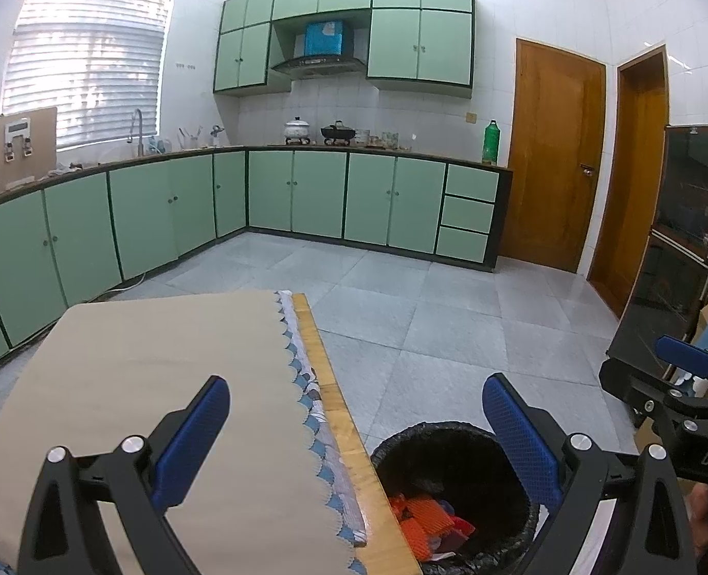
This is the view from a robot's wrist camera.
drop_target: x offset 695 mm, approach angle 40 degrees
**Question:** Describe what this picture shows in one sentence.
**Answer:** Dark gripper jaws with blue pads are held over a covered table and a black-lined bin, in a room with green cabinets, wooden doors and a pale tiled floor.

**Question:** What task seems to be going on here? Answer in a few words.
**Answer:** Possibly putting rubbish in a bin

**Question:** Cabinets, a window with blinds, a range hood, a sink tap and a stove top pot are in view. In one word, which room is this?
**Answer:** Kitchen

**Question:** Distance from the point located at <327, 389> to the wooden door located at <553, 152>?
**Answer:** 2.68m

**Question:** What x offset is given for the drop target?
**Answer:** The x offset given for the drop target is 695 mm.

**Question:** What depth would a depth sensor at the camera report for the point located at <327, 389>?
**Answer:** 0.41m

